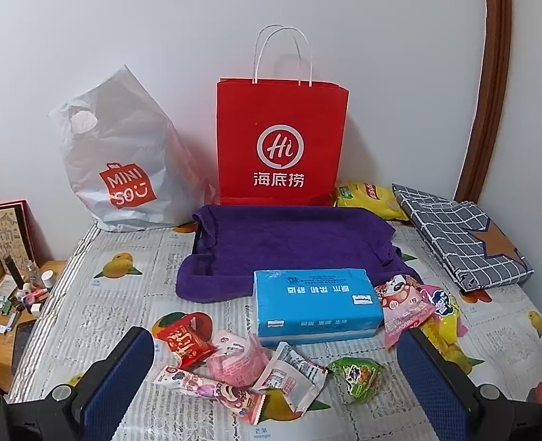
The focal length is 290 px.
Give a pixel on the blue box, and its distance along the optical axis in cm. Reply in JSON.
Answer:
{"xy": [314, 301], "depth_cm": 33.4}

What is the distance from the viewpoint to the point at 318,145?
1.724 ft

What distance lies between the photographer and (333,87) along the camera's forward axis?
0.478 m

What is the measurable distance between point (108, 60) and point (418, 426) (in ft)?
2.708

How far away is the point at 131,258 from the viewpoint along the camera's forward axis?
470mm

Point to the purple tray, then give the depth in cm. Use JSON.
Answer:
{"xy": [291, 244], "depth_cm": 52.7}

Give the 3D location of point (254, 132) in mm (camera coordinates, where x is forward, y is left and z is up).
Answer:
(508, 29, 158)

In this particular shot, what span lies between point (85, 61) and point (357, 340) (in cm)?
75.7

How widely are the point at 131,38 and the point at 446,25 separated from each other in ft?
2.424

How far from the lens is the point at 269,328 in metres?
0.318

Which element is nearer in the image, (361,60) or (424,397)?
(424,397)

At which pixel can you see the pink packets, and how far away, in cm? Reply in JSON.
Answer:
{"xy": [233, 363], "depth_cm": 27.5}

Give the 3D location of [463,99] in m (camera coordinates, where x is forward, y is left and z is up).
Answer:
(0.620, -0.519, 0.344)

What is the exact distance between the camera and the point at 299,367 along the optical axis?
30.1 cm

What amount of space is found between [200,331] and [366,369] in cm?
21.6

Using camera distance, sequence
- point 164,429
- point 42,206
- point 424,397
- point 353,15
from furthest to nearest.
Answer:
point 42,206, point 353,15, point 164,429, point 424,397

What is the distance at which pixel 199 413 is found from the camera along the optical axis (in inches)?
9.96

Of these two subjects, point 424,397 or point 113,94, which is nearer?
point 424,397

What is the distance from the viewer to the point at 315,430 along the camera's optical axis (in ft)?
0.795

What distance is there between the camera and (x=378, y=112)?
24.87 inches
